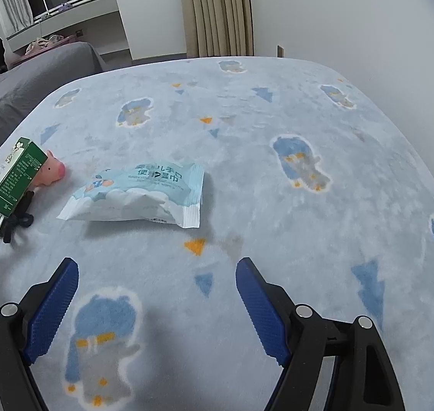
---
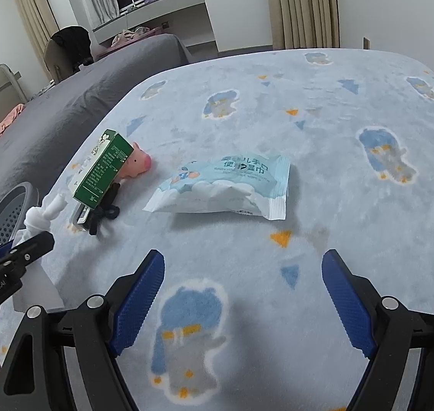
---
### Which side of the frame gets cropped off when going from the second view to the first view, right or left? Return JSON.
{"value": "left"}

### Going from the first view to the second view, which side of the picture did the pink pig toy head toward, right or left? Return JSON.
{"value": "right"}

